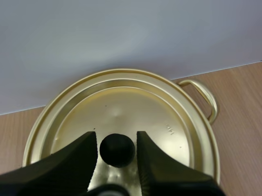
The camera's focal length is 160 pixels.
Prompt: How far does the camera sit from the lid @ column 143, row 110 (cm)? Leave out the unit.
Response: 16.1

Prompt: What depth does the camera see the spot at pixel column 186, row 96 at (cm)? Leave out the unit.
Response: 15.6

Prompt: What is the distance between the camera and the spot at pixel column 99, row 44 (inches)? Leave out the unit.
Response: 5.4

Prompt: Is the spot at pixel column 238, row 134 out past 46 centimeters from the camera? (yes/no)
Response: no

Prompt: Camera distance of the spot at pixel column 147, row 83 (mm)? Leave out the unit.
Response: 165

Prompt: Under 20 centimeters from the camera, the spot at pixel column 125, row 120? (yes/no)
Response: yes

